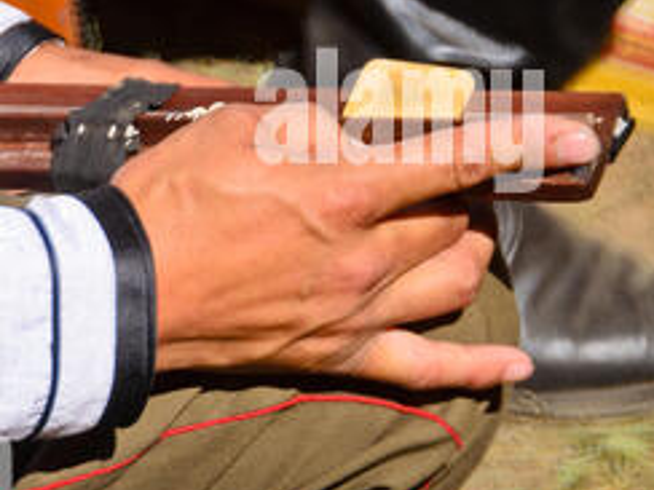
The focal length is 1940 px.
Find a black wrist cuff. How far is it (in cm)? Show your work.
Location: (127, 303)
Endpoints: (116, 188), (135, 421)
Apparent size = √((135 - 116)² + (421 - 188)²) = 234 px
True size ≈ 7.9 cm
Depth = focal length · true size / apparent size = 1940 · 7.9 / 234 = 65.5 cm
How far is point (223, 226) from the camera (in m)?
0.672
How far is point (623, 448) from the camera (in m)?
1.032
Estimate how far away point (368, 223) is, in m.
0.689
